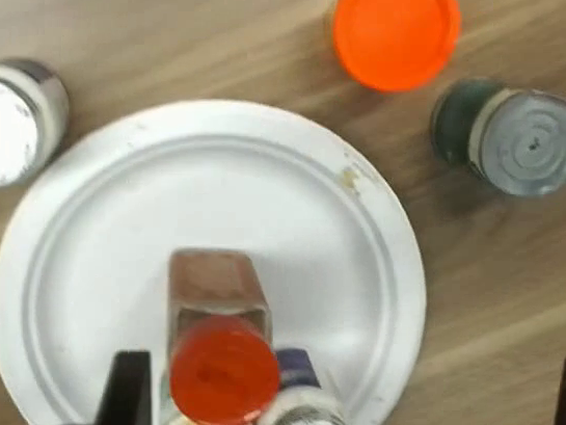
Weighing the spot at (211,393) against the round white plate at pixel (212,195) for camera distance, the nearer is the spot at (211,393).
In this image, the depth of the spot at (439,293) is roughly 42 cm.
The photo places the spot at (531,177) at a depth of 34 cm.
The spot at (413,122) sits 39 cm from the camera.
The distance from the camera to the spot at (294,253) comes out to 40 cm.
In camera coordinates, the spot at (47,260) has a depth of 36 cm.
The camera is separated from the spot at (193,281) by 34 cm.
